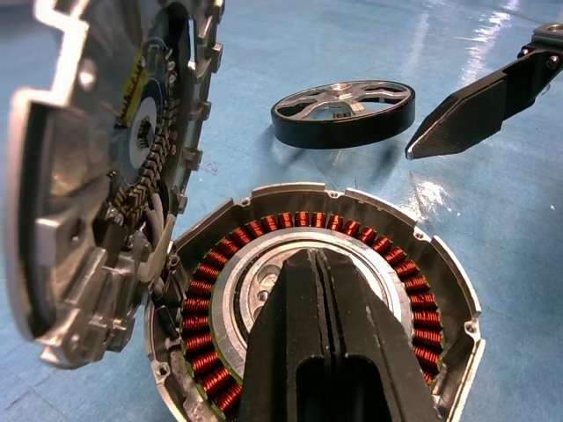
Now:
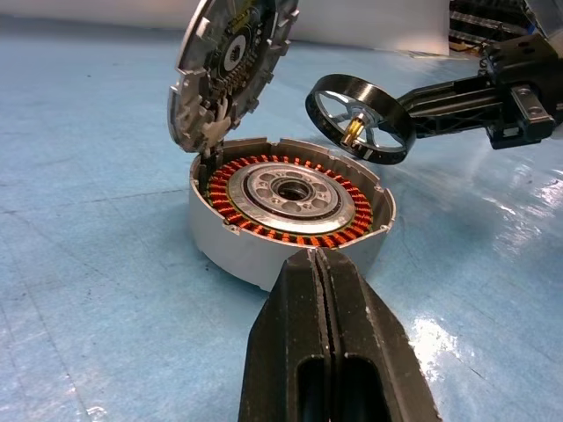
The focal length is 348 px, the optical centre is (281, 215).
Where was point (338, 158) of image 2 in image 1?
[342, 193]
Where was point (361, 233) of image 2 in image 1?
[437, 339]
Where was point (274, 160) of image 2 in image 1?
[257, 232]
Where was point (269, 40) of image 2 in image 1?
[191, 64]
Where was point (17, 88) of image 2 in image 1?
out of view
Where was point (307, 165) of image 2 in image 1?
[303, 222]
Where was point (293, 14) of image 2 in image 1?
[217, 4]
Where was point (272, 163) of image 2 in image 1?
[256, 241]
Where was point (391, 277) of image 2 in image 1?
hidden
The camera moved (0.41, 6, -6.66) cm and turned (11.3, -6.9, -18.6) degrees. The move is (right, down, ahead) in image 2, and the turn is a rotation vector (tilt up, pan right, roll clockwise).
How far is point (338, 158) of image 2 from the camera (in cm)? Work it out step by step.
Match in image 1: (342, 193)
Lens distortion: small
Corrected for the turn = (342, 193) rotated by (-11.3, 6.9, 18.6) degrees = (380, 290)
Disparity in y = 290 - 158 = 132 px
Pixels from centre = 290 - 215 = 75 px
Depth = (focal length · move down - pixels from centre · move ahead) / disparity = (348 · 6 - 75 · (-6.66)) / 132 = (2088 - (-499.5)) / 132 = 2587.5 / 132 = 19.6 cm
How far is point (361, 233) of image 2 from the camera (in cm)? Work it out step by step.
Match in image 1: (437, 339)
Lens distortion: small
Corrected for the turn = (437, 339) rotated by (-11.3, 6.9, 18.6) degrees = (442, 494)
Disparity in y = 494 - 233 = 261 px
Pixels from centre = 494 - 215 = 279 px
Depth = (focal length · move down - pixels from centre · move ahead) / disparity = (348 · 6 - 279 · (-6.66)) / 261 = (2088 - (-1858.14)) / 261 = 3946.14 / 261 = 15.1 cm
